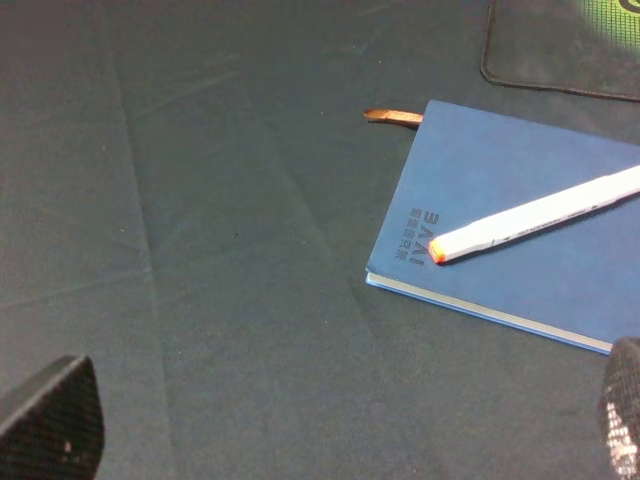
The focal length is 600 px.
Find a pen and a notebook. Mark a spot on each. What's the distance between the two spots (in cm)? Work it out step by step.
Pen: pixel (512, 224), depth ≈ 38.2 cm
Notebook: pixel (563, 284), depth ≈ 37.3 cm
Difference across the image ≈ 4.6 cm
Depth difference = 38.2 − 37.3 = 0.9 cm
Straight-line distance = √(difference across the image² + depth difference²) = √(4.6² + 0.9²) = 4.7 cm
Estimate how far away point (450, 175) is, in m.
0.413
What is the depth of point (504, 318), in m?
0.368
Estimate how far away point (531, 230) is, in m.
0.385
